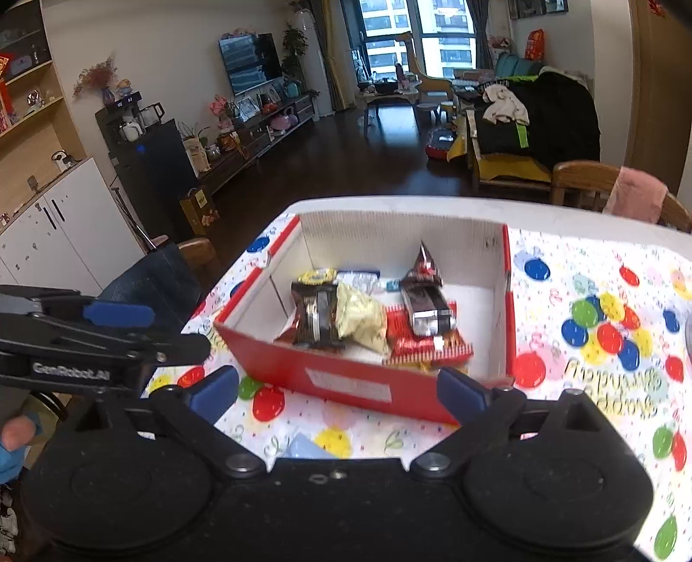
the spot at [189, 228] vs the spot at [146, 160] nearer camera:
The spot at [146, 160]
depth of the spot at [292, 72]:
3.6 meters
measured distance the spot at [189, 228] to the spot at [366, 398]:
2.4 meters
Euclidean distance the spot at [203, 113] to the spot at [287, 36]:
2.0 meters
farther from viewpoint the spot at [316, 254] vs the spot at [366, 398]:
The spot at [316, 254]
